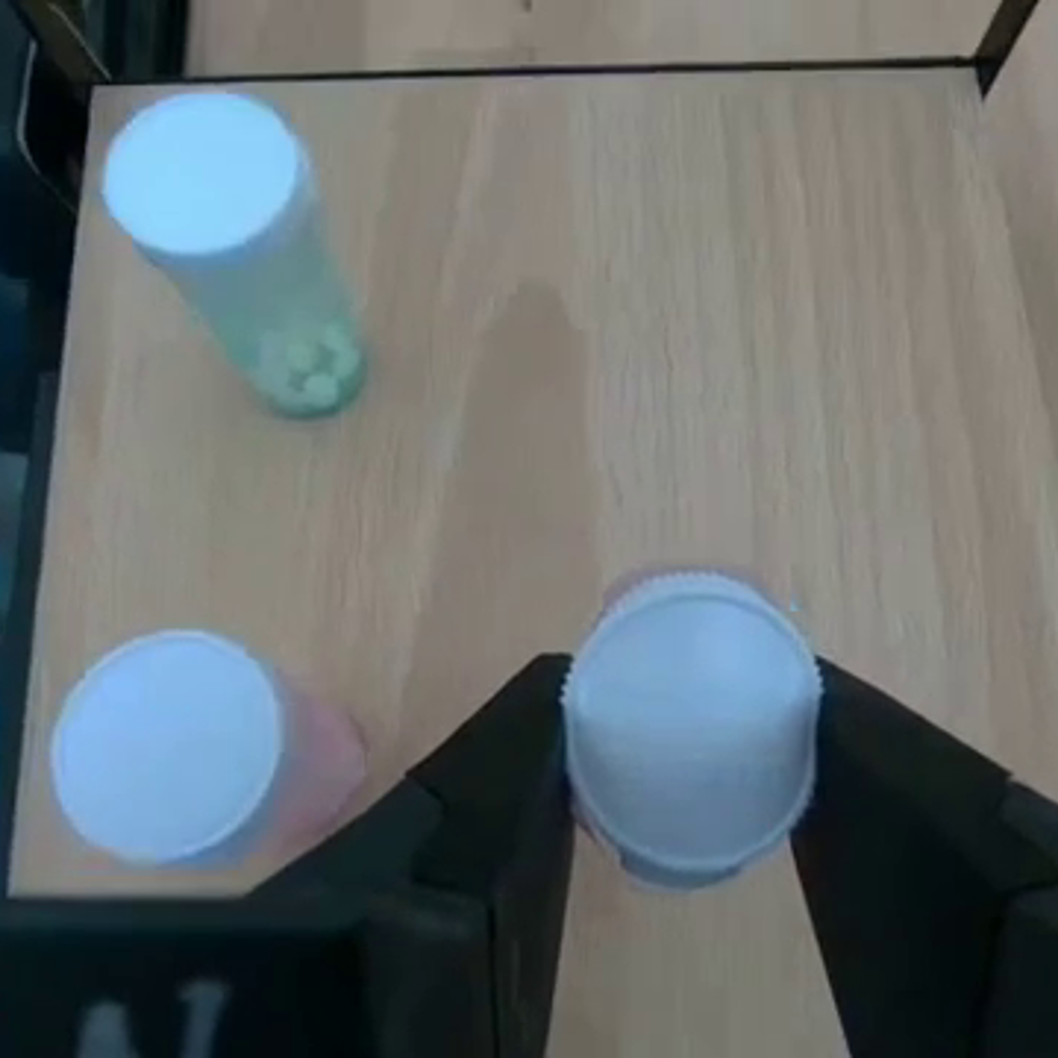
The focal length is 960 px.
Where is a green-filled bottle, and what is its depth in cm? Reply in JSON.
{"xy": [236, 251], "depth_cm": 12.8}
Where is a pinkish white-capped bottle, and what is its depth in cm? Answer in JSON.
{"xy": [177, 750], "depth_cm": 10.9}
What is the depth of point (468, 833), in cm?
6.5
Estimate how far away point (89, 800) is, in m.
0.11
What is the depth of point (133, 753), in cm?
10.9
